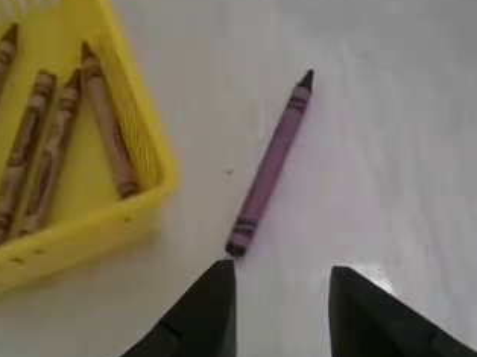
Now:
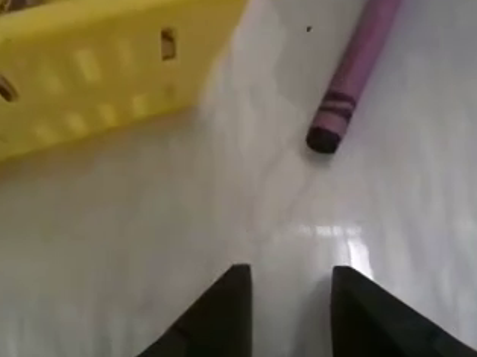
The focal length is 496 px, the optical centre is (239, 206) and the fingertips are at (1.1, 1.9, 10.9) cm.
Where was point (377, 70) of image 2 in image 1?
[272, 202]
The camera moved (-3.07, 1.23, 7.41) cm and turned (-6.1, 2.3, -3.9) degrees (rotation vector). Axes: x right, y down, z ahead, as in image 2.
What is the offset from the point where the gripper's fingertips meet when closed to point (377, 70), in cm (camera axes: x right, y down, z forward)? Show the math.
In image 1: (272, 202)
Lens distortion: small
Corrected for the turn = (272, 202) rotated by (6.1, -2.3, 3.9) degrees = (254, 151)
Shift in x = 254 − 377 = -123 px
Pixels from centre = 254 − 239 = 15 px
Depth = (focal length × move right − pixels from centre × move ahead) ÷ shift = (496 × (-3.07) − 15 × 7.41) ÷ (-123) = (-1522.72 − 111.15) ÷ (-123) = -1633.87 ÷ (-123) = 13.3 cm
Right of the camera = (x − centre x) × depth ÷ focal length = (377 − 239) × 13.3 ÷ 496 = 3.7 cm
Down from the camera = (y − centre y) × depth ÷ focal length = (70 − 206) × 13.3 ÷ 496 = -3.6 cm
Offset = (right, down, depth) − fingertips = (3.7, -3.6, 13.3) − (1.1, 1.9, 10.9) = (2.6, -5.5, 2.4) cm
Is that point where the fingertips would close? no
